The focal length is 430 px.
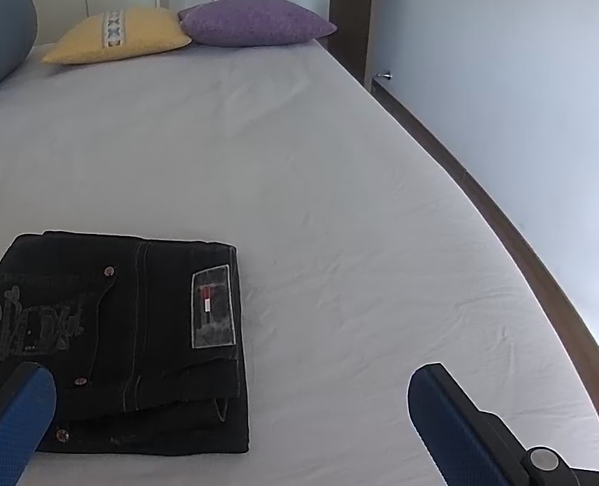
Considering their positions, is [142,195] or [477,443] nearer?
[477,443]

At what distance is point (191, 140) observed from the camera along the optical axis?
64.4cm

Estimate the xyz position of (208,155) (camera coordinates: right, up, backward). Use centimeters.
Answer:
(-12.6, 12.4, -60.1)

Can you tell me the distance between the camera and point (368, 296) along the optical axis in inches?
15.06

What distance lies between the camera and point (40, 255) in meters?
0.33

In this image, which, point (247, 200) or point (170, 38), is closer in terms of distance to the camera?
point (247, 200)

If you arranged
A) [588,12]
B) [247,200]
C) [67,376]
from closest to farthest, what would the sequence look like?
[67,376]
[247,200]
[588,12]

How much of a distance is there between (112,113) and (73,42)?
23.20 inches

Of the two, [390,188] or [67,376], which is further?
[390,188]

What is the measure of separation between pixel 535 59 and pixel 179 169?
1.32m

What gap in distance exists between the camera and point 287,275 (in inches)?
15.89

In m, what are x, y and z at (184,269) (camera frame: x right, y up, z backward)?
(-0.090, -0.020, -0.339)

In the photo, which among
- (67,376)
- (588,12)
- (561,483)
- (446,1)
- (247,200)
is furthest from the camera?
(446,1)

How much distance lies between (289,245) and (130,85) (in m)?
0.70

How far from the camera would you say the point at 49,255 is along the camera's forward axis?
13.21 inches

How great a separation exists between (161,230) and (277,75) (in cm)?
62.3

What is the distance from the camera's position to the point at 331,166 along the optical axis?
577 millimetres

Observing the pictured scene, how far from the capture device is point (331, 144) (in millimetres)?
636

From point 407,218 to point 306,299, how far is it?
0.17m

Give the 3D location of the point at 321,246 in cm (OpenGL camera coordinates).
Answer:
(2.2, -0.4, -43.8)

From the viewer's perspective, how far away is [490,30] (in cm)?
146.7

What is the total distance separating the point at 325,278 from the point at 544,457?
12.73 inches

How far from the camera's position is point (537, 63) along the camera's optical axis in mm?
1264
